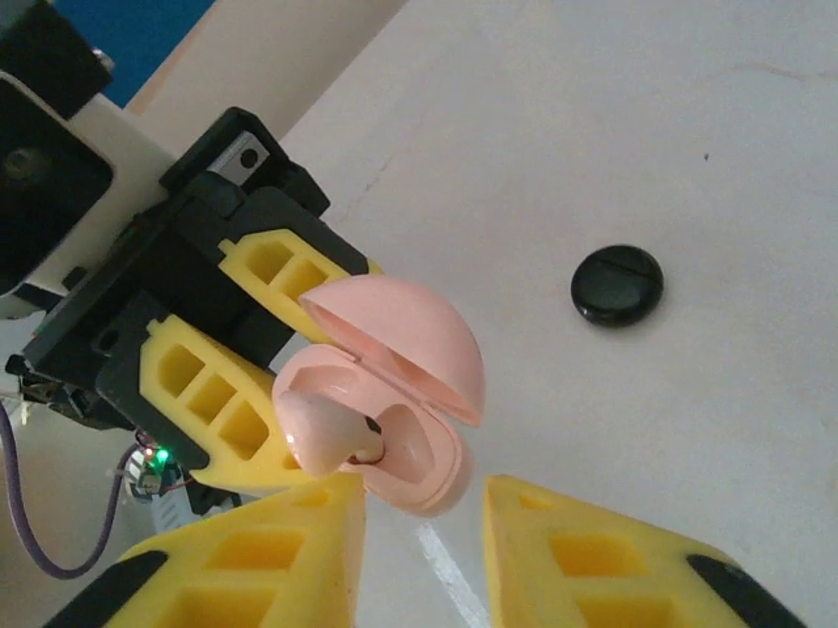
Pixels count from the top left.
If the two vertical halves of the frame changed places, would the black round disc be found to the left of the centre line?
yes
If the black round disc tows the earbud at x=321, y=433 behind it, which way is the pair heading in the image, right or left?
right
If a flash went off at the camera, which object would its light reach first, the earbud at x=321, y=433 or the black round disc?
the earbud
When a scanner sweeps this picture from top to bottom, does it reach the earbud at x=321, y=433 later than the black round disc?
yes
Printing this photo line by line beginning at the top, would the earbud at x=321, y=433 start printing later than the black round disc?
yes
